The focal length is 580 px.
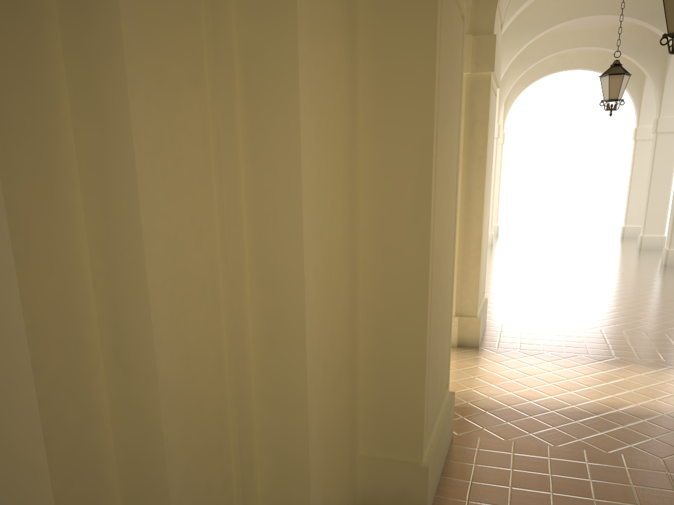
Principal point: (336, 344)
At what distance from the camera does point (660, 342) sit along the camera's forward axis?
8250 millimetres

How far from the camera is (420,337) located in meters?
3.74

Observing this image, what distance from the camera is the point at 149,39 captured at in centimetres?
208

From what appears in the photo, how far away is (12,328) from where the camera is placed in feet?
6.51

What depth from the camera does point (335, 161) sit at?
10.2ft

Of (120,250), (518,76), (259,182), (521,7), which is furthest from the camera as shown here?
(518,76)

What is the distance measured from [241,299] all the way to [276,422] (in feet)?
2.28

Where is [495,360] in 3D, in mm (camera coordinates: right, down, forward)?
(2071, 213, 7542)

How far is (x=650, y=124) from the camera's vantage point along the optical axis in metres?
21.0

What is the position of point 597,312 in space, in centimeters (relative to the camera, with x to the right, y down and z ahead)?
(459, -57, 1017)

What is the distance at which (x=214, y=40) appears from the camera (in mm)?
2433

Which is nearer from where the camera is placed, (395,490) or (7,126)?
(7,126)

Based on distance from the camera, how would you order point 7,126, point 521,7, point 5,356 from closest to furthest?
point 7,126, point 5,356, point 521,7

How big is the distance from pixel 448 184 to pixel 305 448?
2.26 m

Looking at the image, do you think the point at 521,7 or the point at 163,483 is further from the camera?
the point at 521,7

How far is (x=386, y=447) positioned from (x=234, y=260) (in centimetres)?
190

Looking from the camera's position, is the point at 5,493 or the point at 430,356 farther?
the point at 430,356

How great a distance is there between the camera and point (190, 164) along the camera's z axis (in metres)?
2.40

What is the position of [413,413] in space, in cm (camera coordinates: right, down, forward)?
(51, 47, 390)

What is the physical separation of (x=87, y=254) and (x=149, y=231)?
10.8 inches

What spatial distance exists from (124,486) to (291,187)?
5.06ft

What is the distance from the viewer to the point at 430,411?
4164mm

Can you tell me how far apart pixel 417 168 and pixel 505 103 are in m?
21.4
